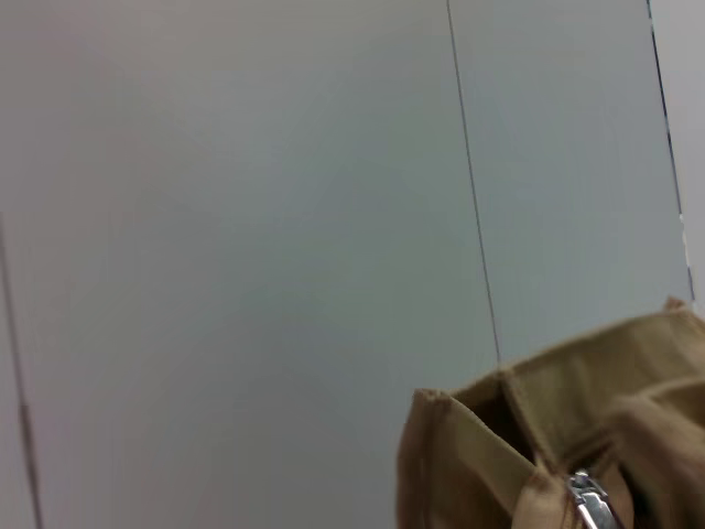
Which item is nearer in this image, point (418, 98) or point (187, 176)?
point (187, 176)

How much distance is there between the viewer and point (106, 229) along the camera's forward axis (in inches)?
15.69

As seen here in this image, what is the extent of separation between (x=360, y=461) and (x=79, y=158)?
283mm

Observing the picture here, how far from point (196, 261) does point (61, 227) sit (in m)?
0.083

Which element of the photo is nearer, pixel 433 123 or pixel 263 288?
pixel 263 288

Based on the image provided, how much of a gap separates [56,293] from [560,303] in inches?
18.13

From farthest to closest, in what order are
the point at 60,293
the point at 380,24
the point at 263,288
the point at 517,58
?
the point at 517,58 → the point at 380,24 → the point at 263,288 → the point at 60,293

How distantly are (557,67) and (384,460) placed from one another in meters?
0.430

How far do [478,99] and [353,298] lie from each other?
23.3 cm

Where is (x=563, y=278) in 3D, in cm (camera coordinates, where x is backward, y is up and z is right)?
(-66.0, -1.1, 21.4)

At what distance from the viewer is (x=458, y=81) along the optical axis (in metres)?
0.594

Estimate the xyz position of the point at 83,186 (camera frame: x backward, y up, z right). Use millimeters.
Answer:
(-393, 47, -152)

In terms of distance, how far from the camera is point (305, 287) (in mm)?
478

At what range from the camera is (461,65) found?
0.596 m

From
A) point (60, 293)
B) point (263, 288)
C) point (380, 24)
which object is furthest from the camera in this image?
point (380, 24)

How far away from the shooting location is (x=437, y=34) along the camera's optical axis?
0.582 meters

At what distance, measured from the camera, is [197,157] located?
0.437m

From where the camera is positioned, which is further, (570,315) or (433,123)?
(570,315)

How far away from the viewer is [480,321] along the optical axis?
584 mm

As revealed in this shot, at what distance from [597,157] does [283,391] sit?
446 millimetres

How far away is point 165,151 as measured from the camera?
0.425m

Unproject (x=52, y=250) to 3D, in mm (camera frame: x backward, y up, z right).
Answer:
(-379, 9, -164)

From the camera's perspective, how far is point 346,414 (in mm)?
490
